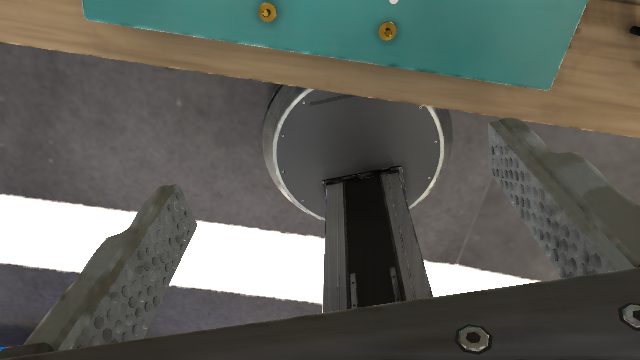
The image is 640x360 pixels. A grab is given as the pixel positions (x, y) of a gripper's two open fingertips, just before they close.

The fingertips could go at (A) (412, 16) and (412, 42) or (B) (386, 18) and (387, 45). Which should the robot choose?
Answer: B

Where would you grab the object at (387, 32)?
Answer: [[373, 40], [402, 21]]

